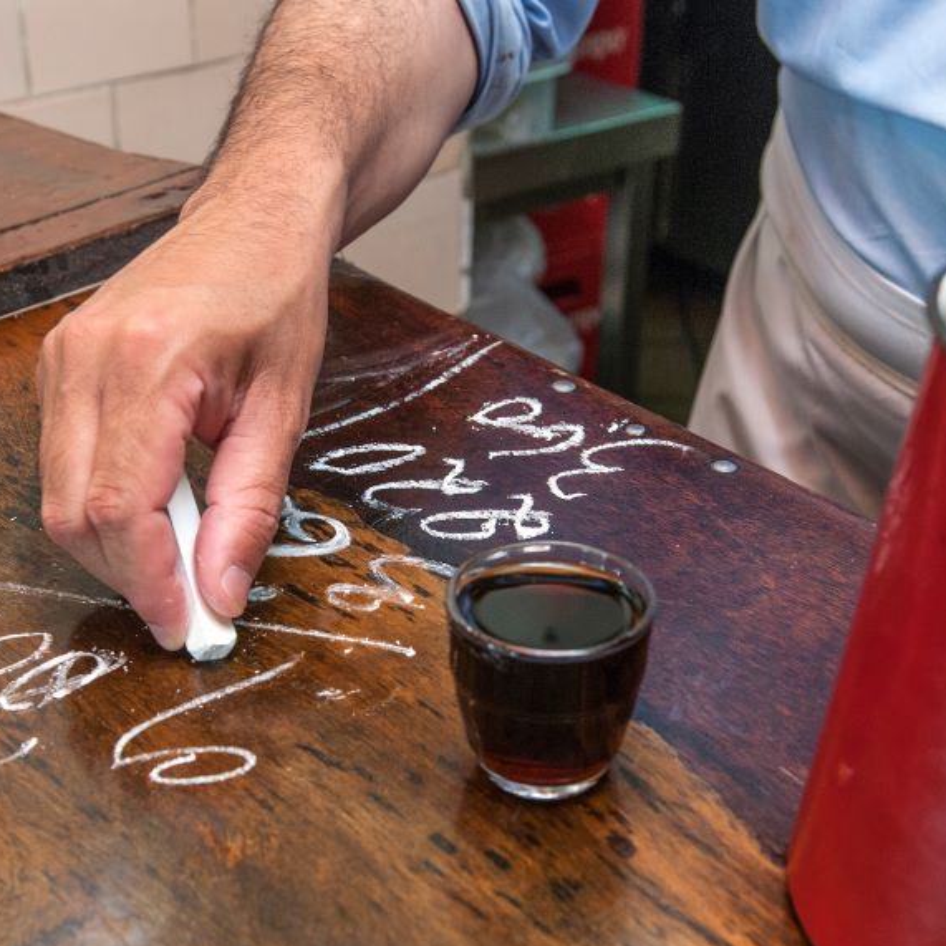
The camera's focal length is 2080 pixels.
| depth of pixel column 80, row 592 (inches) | 23.8 |
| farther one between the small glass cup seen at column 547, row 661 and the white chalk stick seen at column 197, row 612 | white chalk stick |
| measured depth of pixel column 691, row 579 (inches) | 23.8 |
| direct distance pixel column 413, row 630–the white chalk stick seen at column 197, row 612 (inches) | 2.4 |
